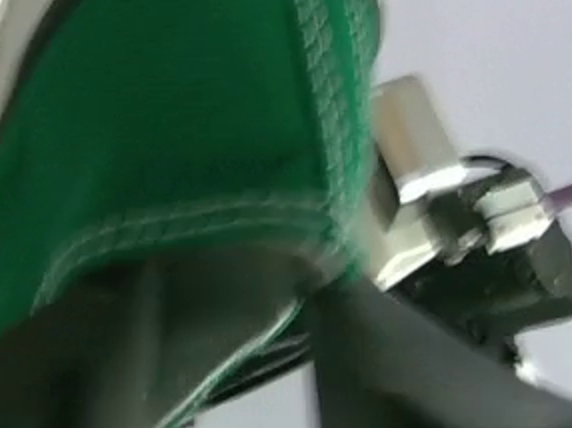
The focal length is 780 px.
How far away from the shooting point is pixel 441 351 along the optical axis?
9.1 cm

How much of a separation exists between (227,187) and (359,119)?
0.021 m

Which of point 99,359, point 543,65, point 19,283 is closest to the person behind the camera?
point 99,359

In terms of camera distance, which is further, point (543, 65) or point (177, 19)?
point (543, 65)

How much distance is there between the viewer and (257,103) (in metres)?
0.107

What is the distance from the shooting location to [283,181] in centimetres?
10.7

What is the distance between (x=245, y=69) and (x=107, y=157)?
2.4 centimetres

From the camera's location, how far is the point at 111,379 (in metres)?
0.103

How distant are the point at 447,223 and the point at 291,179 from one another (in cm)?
16.8

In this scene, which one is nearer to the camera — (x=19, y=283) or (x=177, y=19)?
(x=177, y=19)

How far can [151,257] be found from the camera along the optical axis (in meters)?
0.112

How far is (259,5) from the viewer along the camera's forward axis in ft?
0.332

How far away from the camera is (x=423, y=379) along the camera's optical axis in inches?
3.17

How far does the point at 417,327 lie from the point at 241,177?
30 millimetres

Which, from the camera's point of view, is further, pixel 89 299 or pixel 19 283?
pixel 19 283

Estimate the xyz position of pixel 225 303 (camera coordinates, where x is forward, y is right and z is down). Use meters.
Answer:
(0.116, -0.009, 0.013)

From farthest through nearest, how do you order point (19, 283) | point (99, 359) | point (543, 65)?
point (543, 65), point (19, 283), point (99, 359)

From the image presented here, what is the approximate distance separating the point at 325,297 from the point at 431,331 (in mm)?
25

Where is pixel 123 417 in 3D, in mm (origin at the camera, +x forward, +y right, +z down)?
(114, -24, 29)

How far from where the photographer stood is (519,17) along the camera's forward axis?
0.917m

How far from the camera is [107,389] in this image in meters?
0.100

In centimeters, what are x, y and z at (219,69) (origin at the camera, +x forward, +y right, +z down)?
(10.6, -0.9, -2.0)
